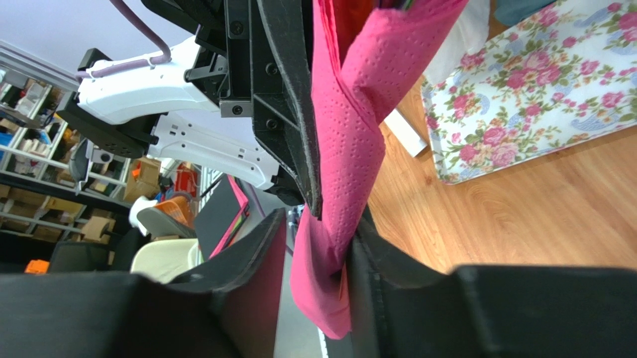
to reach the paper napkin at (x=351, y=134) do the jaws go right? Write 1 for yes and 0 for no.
1
